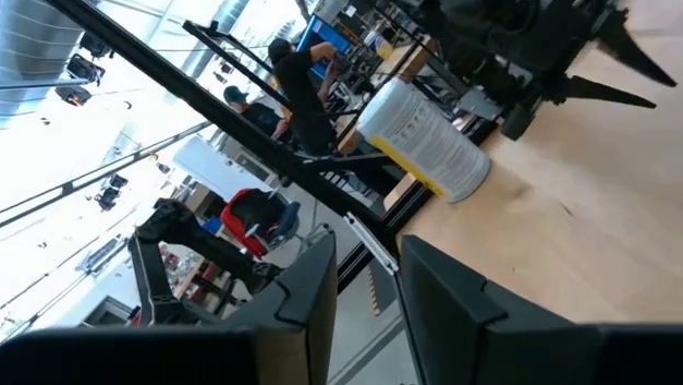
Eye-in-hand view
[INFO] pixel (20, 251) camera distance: 436.4 cm
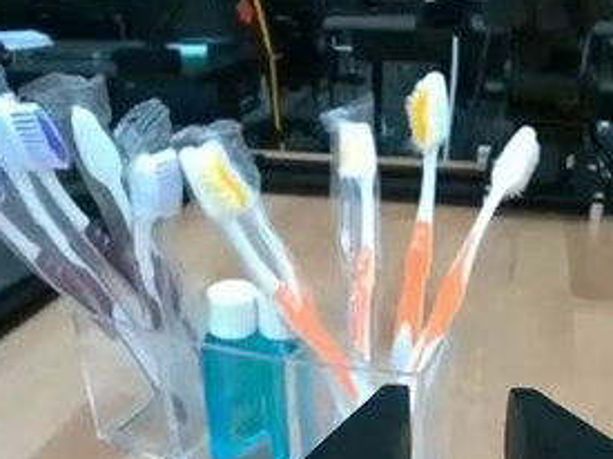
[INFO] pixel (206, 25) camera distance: 334.3 cm
